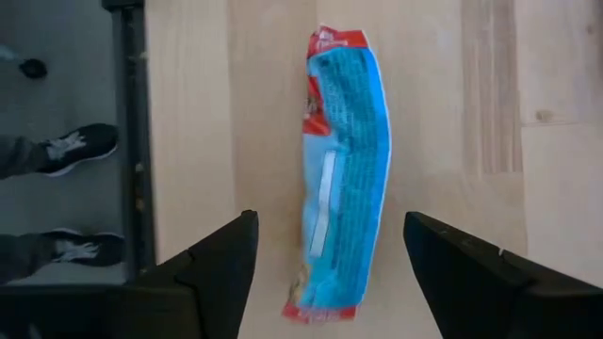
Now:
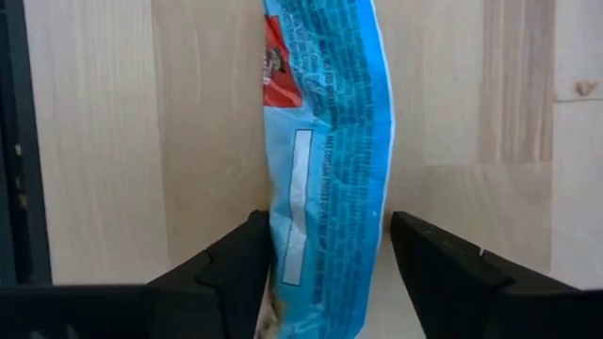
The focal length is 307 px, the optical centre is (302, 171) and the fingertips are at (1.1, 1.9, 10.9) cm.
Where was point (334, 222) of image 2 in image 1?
[347, 215]
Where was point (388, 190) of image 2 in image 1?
[386, 195]
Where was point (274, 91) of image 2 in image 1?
[311, 124]
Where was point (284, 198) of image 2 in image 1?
[314, 197]
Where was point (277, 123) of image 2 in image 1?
[312, 146]
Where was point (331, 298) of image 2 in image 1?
[342, 267]
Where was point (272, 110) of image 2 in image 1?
[309, 136]
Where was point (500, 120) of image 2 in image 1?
[480, 140]
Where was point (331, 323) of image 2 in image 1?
[342, 285]
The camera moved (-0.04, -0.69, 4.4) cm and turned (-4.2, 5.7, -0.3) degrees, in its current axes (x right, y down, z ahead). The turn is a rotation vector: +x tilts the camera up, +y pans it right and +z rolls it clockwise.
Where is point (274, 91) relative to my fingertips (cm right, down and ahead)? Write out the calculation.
In image 1: (311, 124)
Lens distortion: small
Corrected for the turn = (311, 124) rotated by (4.2, -5.7, 0.3) degrees = (281, 100)
Shift in y = 100 - 91 = 9 px, too small to triangulate
Depth by eye ~ 9.0 cm
Right of the camera = (x - centre x) * depth / focal length = (274 - 302) * 9.0 / 307 = -0.8 cm
Down from the camera = (y - centre y) * depth / focal length = (91 - 171) * 9.0 / 307 = -2.3 cm
Offset = (right, down, depth) - fingertips = (-0.8, -2.3, 9.0) - (1.1, 1.9, 10.9) = (-1.9, -4.2, -1.9) cm
Between the fingers? no
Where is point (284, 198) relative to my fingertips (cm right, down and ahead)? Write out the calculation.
In image 1: (314, 197)
Lens distortion: small
Corrected for the turn = (314, 197) rotated by (4.2, -5.7, 0.3) degrees = (283, 174)
Shift in y = 174 - 198 = -24 px
Pixels from centre = 174 - 171 = 3 px
Depth = (focal length * move down - pixels from centre * move ahead) / shift = (307 * (-0.69) - 3 * 4.4) / (-24) = (-211.83 - 13.2) / (-24) = -225.03 / (-24) = 9.4 cm
Right of the camera = (x - centre x) * depth / focal length = (284 - 302) * 9.4 / 307 = -0.6 cm
Down from the camera = (y - centre y) * depth / focal length = (198 - 171) * 9.4 / 307 = 0.8 cm
Offset = (right, down, depth) - fingertips = (-0.6, 0.8, 9.4) - (1.1, 1.9, 10.9) = (-1.7, -1.1, -1.5) cm
Between the fingers? maybe
